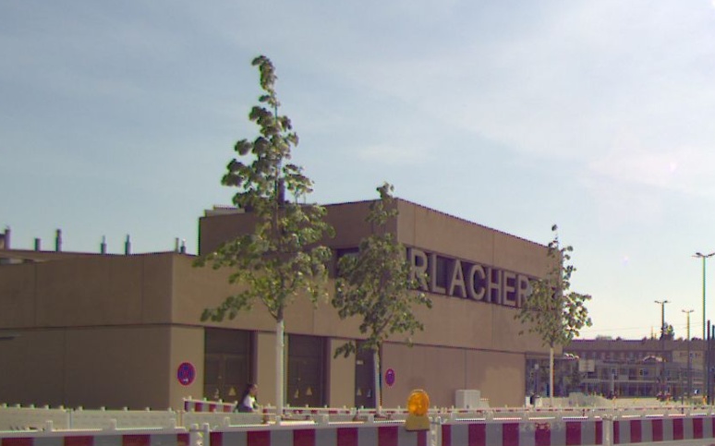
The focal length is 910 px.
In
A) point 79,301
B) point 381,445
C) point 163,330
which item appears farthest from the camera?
point 79,301

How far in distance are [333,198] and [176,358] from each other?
10.7 m

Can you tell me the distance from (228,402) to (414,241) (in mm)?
12640

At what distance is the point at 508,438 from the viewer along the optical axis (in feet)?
29.5

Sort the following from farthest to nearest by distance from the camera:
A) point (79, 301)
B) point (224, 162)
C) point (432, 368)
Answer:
point (432, 368) → point (79, 301) → point (224, 162)

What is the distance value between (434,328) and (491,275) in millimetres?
4786

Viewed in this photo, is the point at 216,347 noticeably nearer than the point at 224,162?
No

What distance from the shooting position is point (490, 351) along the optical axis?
117ft

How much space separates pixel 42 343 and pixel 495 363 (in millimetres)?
16804

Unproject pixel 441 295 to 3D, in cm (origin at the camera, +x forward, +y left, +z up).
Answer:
(3321, -298, -249)

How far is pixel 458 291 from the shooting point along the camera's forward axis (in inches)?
1346

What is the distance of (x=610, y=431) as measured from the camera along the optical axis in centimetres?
960

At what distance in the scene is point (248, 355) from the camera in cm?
2571

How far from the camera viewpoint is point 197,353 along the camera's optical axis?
24091 millimetres

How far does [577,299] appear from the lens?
81.3ft

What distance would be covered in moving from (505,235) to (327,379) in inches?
488

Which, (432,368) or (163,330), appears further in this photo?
(432,368)

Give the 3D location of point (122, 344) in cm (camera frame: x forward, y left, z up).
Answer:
(2432, 567, -298)

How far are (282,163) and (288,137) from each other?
42 cm

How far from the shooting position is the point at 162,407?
20.1 m

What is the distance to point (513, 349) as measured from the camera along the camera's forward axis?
3726 centimetres

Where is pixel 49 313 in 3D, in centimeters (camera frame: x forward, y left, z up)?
(2613, 779, -238)

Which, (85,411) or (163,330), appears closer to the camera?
(85,411)
